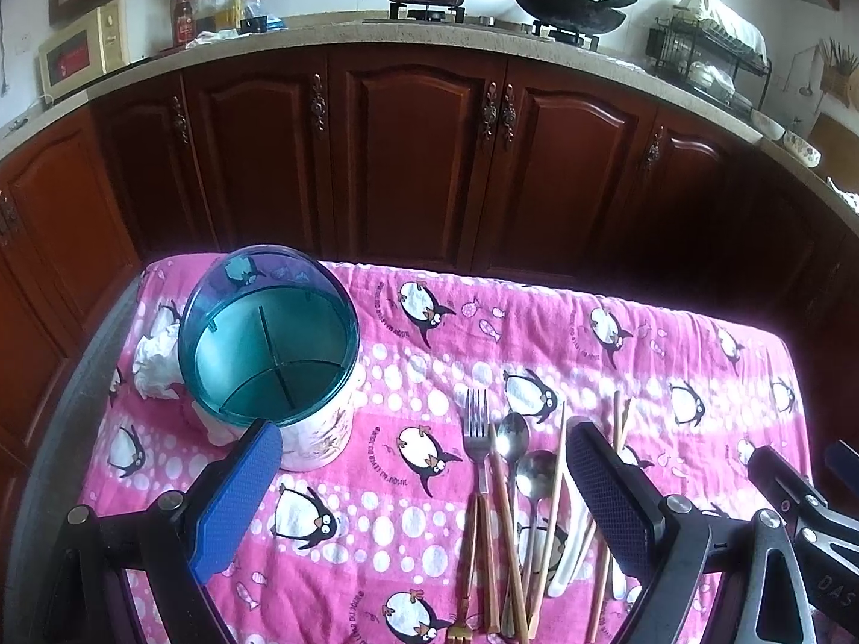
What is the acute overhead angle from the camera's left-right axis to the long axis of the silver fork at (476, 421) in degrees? 90°.
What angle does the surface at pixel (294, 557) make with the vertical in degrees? 90°.
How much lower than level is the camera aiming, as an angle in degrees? 47°.
